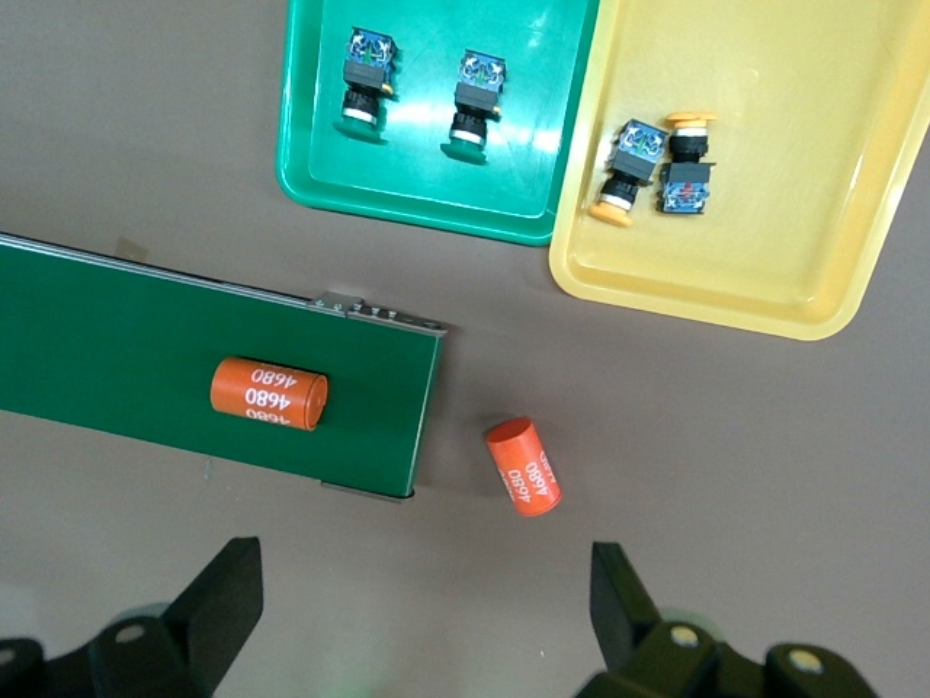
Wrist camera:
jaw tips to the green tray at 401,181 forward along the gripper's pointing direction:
34.8 cm
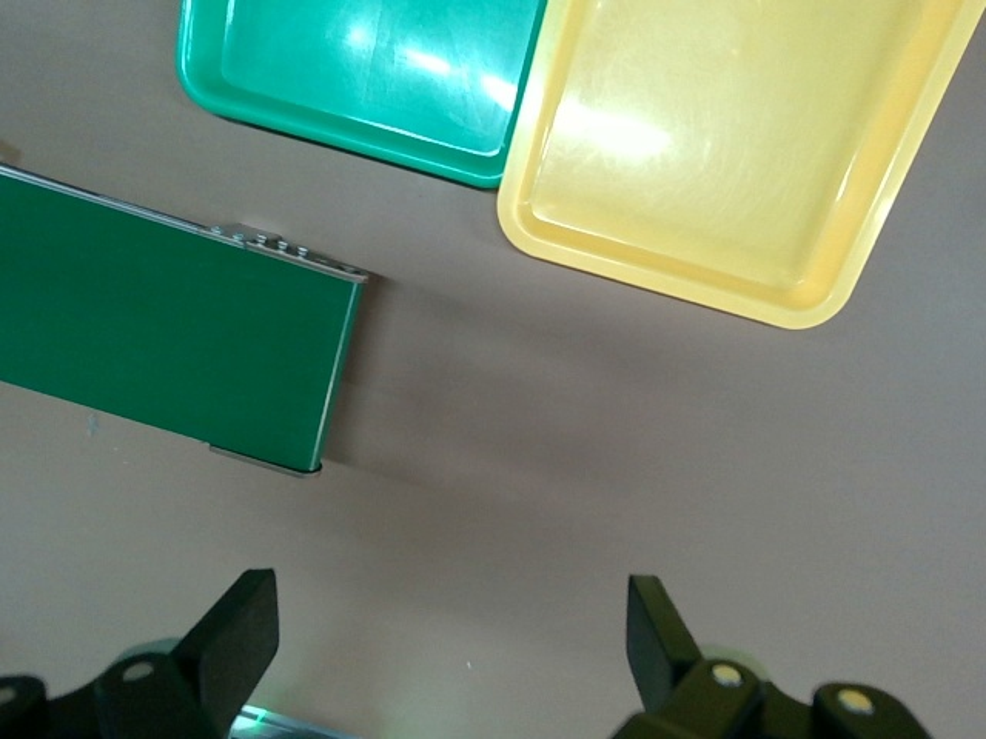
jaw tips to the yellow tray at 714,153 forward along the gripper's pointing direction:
28.7 cm
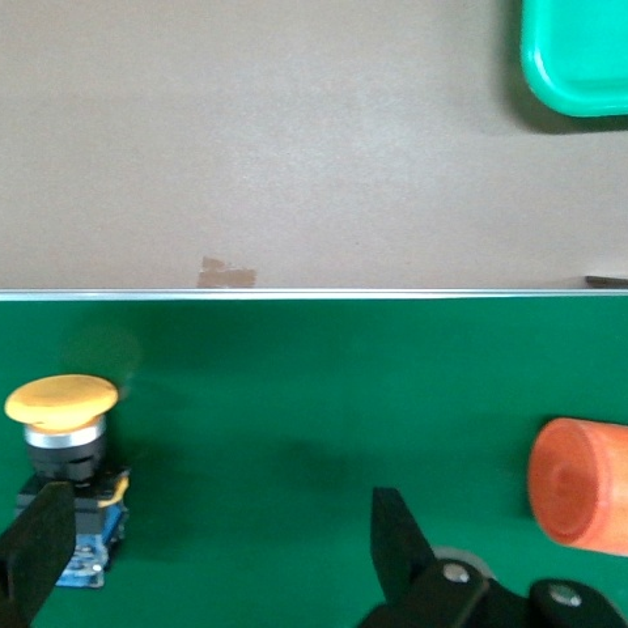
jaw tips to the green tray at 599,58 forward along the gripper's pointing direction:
9.9 cm
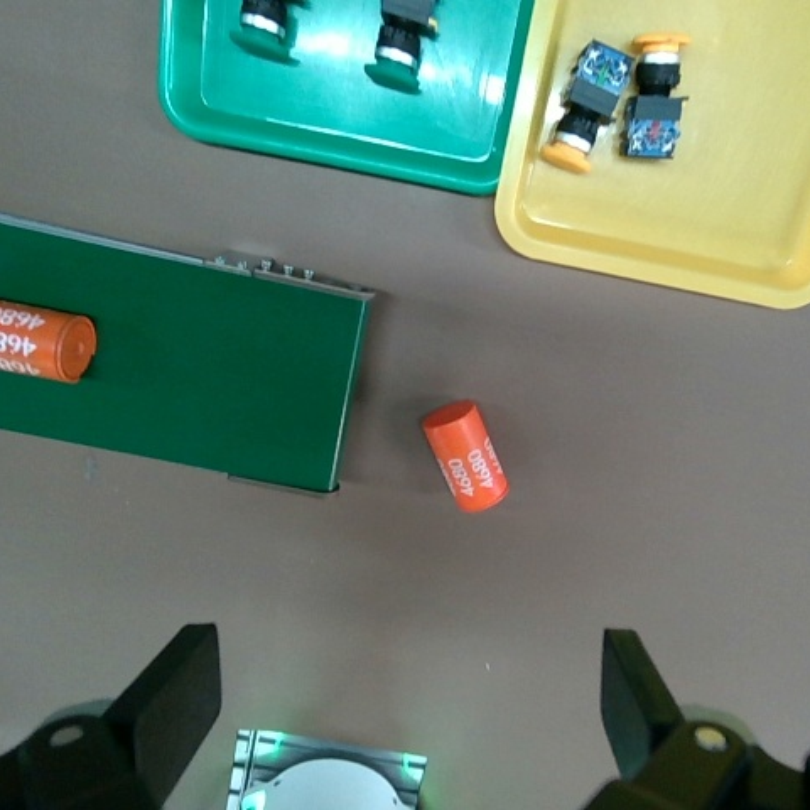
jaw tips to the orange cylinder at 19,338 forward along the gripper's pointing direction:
26.7 cm
